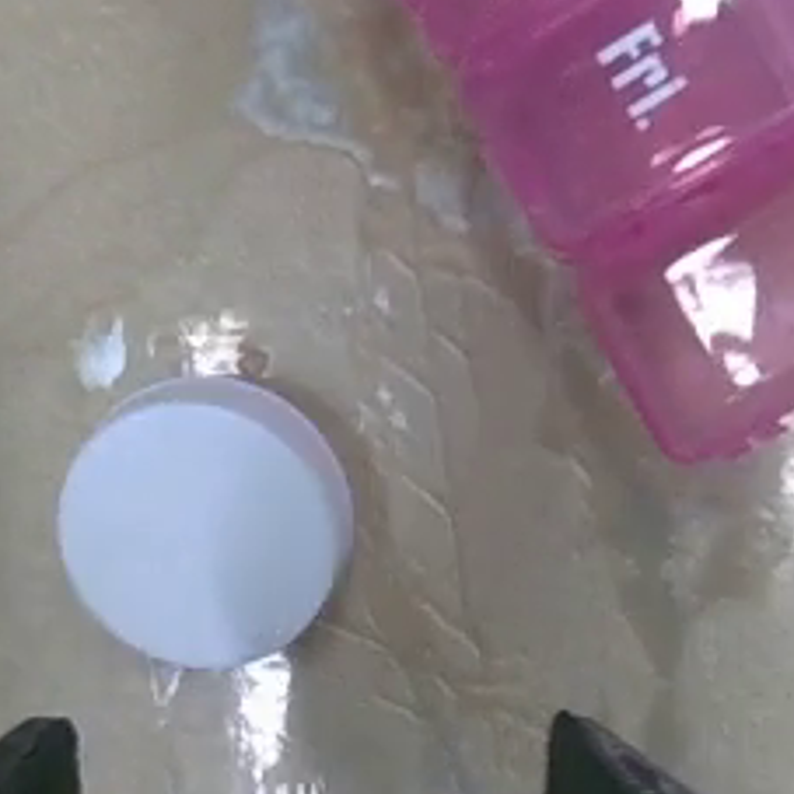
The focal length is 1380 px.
Shove the white cap at (208, 498) away from the pink pill-organiser strip: does it go right or left in this picture?
left
In the camera image, which way does the gripper travel when it goes straight from the white cap at (208, 498) over to the pink pill-organiser strip: left or right?
right
If you slide a sheet of paper up over the printed photo from its bottom edge, which of the white cap at (208, 498) or the pink pill-organiser strip gets hidden first?
the white cap
Viewed upside down, would the white cap at (208, 498) look higher in the photo than the pink pill-organiser strip?
yes
